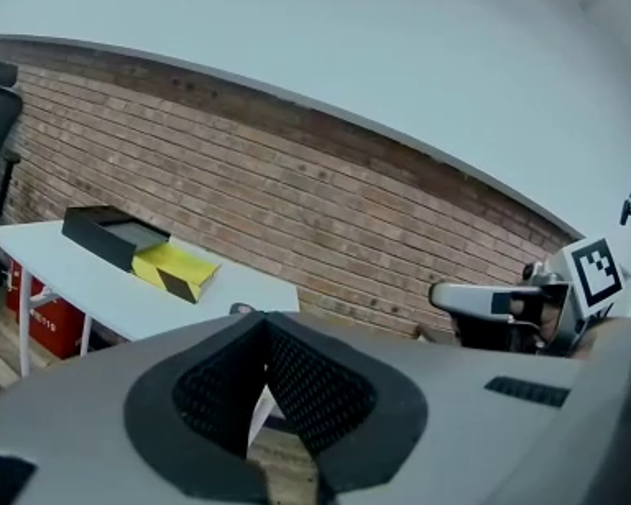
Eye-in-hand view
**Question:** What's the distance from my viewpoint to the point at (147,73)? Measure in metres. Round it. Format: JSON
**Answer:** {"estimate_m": 0.73}

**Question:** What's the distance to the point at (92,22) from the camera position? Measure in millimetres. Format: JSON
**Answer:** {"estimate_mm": 504}

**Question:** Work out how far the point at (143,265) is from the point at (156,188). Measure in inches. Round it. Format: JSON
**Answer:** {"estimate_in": 20}

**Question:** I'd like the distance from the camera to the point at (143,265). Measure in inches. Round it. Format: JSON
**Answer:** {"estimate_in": 21}

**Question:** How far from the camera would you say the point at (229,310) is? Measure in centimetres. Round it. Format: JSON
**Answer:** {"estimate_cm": 61}

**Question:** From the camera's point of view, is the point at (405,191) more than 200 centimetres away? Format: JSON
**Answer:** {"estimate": false}

